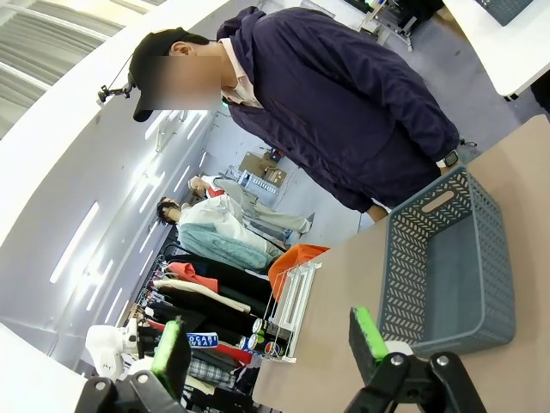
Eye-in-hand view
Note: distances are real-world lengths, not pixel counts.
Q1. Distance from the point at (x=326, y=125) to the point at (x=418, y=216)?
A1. Approximately 276 mm.

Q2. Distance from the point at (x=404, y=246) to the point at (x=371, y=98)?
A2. Approximately 309 mm.

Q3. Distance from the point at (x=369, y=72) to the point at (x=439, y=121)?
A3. Approximately 173 mm.

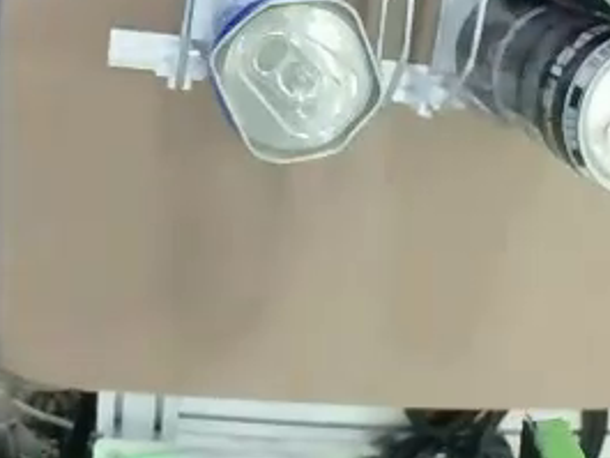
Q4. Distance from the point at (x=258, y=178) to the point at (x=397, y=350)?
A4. Approximately 125 mm.

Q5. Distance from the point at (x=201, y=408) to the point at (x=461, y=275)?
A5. Approximately 247 mm.

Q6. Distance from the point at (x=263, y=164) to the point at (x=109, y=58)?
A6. Approximately 90 mm.

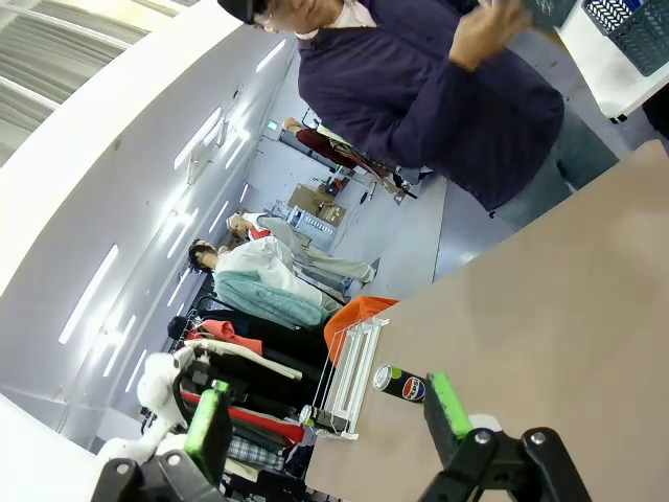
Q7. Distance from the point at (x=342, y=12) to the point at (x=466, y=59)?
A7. Approximately 300 mm.

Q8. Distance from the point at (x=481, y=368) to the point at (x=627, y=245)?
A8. Approximately 342 mm.

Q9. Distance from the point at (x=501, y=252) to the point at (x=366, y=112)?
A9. Approximately 397 mm.

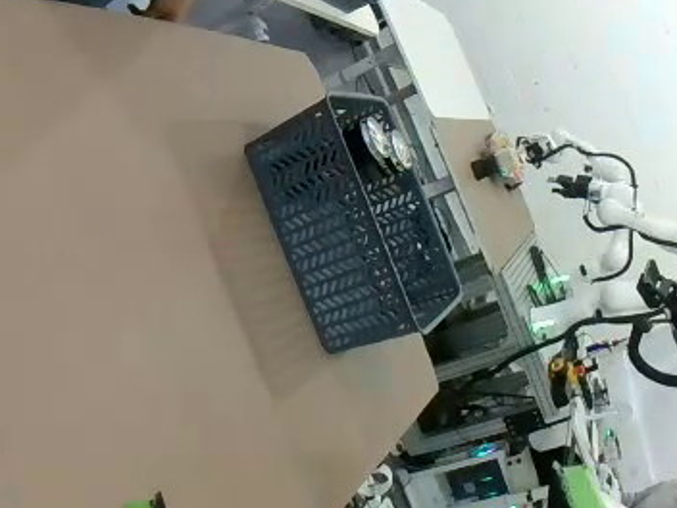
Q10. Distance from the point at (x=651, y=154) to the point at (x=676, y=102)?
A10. Approximately 346 mm.

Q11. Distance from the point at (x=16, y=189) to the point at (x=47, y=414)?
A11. Approximately 174 mm.

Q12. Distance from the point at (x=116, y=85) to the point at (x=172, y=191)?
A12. Approximately 120 mm.

